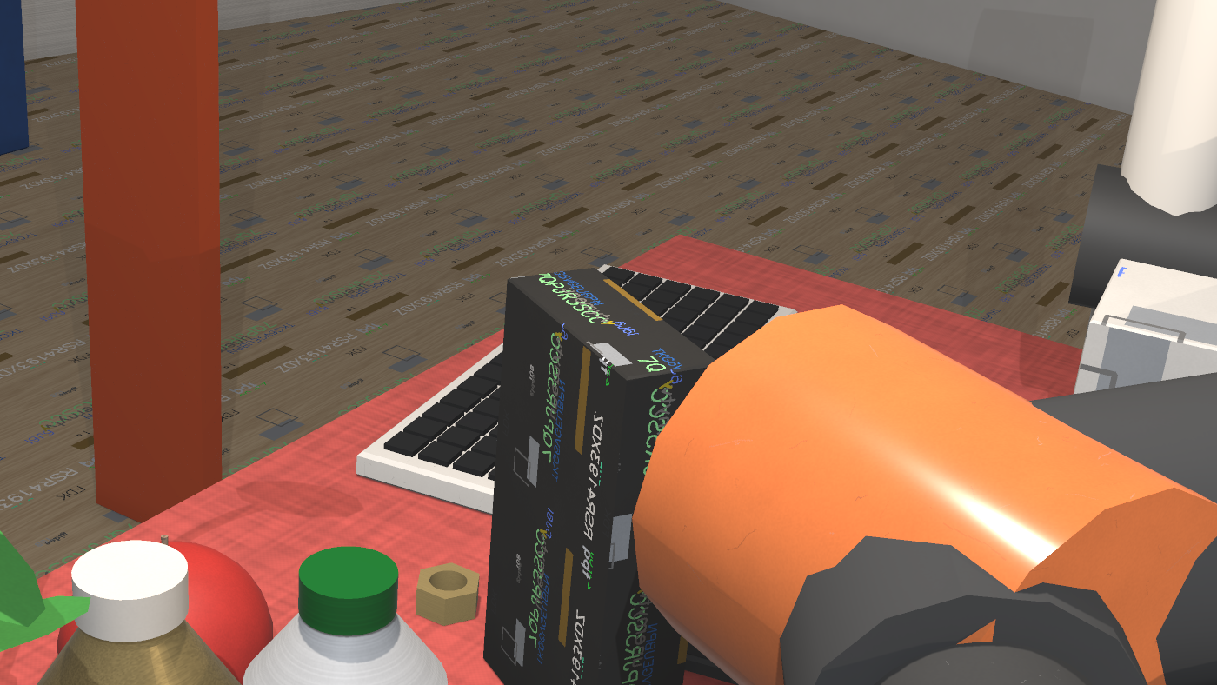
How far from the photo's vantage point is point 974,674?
36.9 cm

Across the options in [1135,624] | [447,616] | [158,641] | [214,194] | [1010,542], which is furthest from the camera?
[214,194]

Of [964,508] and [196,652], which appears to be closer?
[964,508]

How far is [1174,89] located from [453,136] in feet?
9.731

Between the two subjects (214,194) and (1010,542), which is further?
(214,194)

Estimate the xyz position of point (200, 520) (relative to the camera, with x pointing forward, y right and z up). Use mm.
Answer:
(802, -188, -82)

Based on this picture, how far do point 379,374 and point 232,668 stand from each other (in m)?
1.980

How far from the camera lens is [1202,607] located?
0.422 m

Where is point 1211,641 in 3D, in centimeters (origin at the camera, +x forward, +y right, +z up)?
(42.6, 14.8, -7.3)

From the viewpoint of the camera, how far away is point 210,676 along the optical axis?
47.6 cm

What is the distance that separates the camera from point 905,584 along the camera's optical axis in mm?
388

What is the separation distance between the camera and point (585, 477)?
24.20 inches

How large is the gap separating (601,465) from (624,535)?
26 mm

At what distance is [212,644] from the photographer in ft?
2.033

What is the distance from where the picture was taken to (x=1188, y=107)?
78.9 cm

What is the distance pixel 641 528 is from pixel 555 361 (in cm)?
16.4

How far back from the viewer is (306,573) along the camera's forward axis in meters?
0.525
